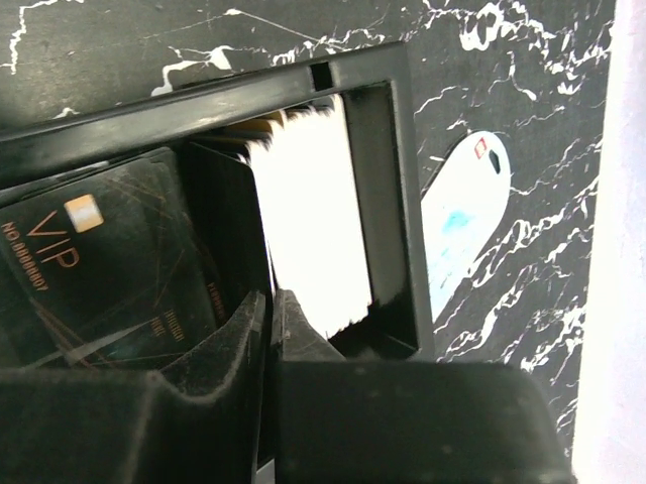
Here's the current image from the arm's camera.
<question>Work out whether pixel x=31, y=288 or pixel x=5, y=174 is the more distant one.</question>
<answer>pixel x=31, y=288</answer>
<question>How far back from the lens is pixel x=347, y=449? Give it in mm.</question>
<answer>30 millimetres</answer>
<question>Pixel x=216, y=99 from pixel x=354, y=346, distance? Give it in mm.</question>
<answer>115 millimetres</answer>
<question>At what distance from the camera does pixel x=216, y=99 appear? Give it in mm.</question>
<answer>101 millimetres</answer>
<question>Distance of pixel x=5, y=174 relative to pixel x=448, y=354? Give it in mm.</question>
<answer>313 millimetres</answer>
